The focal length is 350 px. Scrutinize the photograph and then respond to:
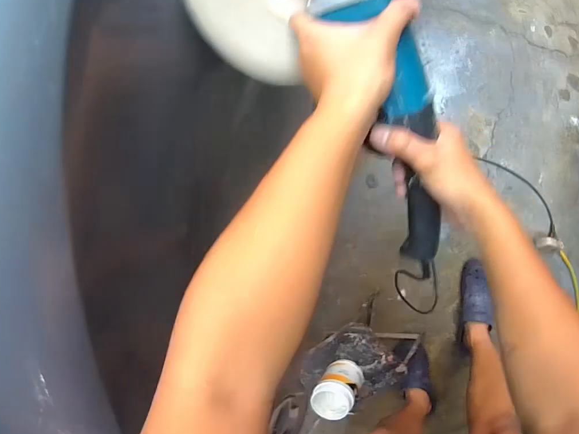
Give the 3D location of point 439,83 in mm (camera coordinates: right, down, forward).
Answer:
(416, -380, 877)

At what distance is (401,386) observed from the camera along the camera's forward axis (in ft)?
3.286

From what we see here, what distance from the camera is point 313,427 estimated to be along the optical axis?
1.164m

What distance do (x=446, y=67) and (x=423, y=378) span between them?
3.026ft

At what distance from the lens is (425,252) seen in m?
0.404

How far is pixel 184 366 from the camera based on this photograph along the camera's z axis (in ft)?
0.702

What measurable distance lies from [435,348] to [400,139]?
3.013 feet

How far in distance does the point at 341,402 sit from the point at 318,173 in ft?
2.217

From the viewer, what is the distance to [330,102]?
270 mm

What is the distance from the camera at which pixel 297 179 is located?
10.04 inches

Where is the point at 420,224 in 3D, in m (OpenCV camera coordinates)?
(0.153, 0.007, 0.393)

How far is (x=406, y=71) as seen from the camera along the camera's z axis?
30.0cm

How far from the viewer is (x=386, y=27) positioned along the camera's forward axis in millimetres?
258

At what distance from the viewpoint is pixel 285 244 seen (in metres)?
0.244

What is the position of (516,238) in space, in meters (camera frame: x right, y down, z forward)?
(0.210, 0.016, 0.278)
